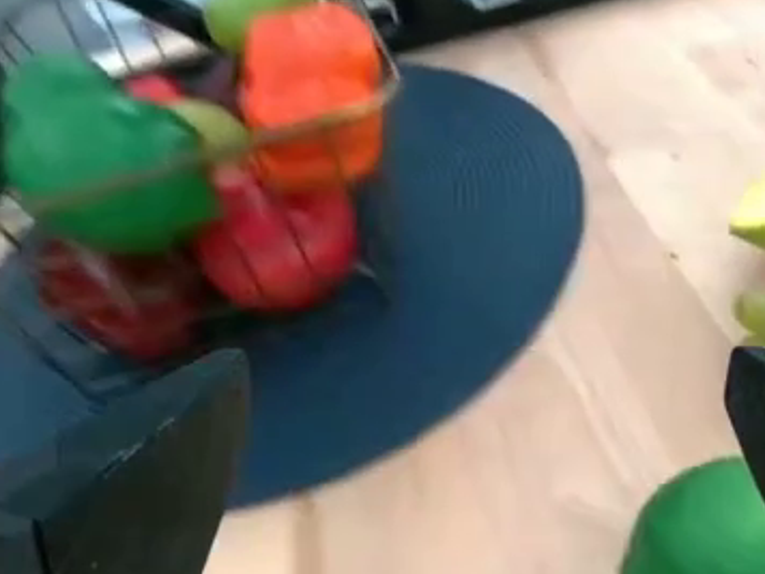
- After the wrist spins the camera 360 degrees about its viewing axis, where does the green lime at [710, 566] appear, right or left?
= right
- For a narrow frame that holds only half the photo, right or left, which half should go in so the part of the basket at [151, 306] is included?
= left
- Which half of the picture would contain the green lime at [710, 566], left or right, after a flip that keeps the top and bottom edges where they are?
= left
